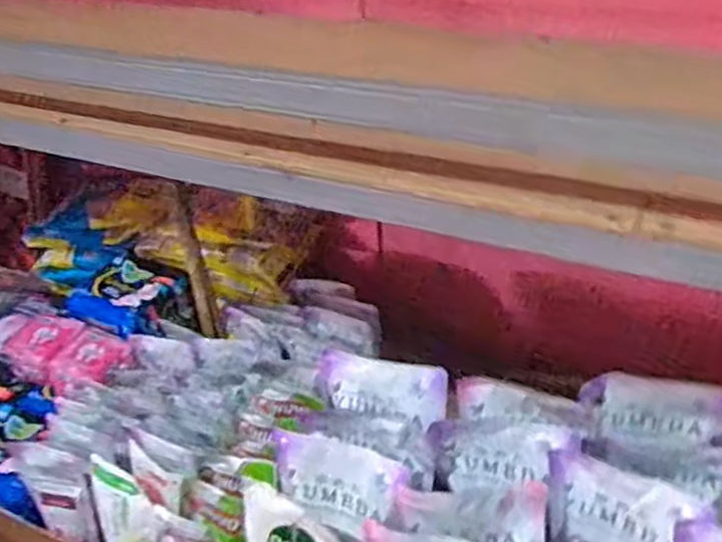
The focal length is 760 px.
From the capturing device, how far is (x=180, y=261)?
0.925 metres

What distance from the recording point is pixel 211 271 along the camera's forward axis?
93.4cm

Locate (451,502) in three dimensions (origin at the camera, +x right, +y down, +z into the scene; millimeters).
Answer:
(78, 201, 675)

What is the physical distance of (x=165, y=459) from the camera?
0.766 meters

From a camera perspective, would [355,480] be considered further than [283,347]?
No

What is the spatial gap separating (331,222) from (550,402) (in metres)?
0.400

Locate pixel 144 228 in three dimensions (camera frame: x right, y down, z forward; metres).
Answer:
(-0.295, -0.058, 1.013)

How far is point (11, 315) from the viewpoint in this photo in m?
1.047

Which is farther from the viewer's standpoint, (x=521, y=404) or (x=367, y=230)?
(x=367, y=230)

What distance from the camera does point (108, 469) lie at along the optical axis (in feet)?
2.416

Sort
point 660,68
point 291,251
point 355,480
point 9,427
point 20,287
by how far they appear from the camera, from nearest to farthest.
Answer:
point 355,480, point 660,68, point 9,427, point 291,251, point 20,287

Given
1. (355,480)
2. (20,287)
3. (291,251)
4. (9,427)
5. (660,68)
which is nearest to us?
(355,480)

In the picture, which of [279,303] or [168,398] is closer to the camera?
[168,398]

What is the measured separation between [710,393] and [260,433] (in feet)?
1.452

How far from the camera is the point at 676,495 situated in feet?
2.125

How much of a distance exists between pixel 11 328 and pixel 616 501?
82.0 cm

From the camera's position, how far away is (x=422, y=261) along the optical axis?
3.542 feet

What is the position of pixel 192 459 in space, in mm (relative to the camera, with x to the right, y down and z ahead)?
(-172, 192, 767)

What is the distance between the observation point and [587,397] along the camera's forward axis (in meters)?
0.751

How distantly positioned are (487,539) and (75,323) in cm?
55.9

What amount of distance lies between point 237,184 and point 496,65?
0.329 metres

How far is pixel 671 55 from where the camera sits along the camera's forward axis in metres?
0.780

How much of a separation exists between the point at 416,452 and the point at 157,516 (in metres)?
0.252
